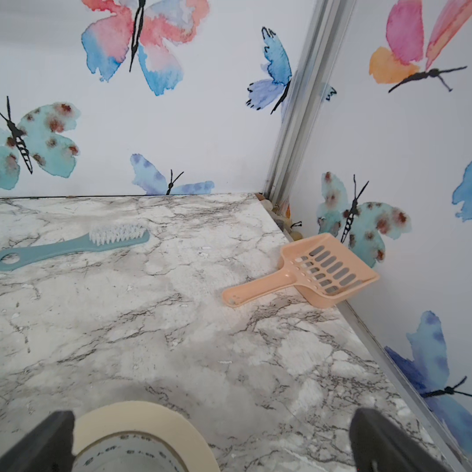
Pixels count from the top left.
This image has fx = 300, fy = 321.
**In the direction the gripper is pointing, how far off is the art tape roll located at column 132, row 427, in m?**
about 0.056 m

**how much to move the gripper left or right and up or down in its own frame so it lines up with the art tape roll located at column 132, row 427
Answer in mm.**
left 45 mm and down 76 mm

